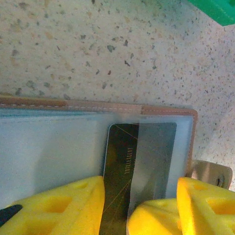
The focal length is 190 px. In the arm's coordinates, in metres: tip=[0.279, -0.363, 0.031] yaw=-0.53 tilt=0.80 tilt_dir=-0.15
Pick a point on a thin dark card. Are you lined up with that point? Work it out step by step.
Thin dark card: pixel (122, 162)
Where the gripper would land if it went straight down: (123, 177)
Error right in the picture ≈ 0.000 m
Error up in the picture ≈ 0.009 m
Picture right, in the arm's axes = (cos(yaw), sin(yaw)) = (cos(-0.53), sin(-0.53)) = (0.863, -0.506)
Picture up, in the arm's axes = (-sin(yaw), cos(yaw)) = (0.506, 0.863)
Move = error right · picture right + error up · picture up = 0.000 · (0.863, -0.506) + 0.009 · (0.506, 0.863) = (0.005, 0.008) m
Goal = tip + move = (0.279, -0.363) + (0.005, 0.008) = (0.284, -0.355) m
Distance to move = √(0.005² + 0.008²) = 0.009 m
Lined up (within 0.02 m)? 0.009 < 0.02, so yes
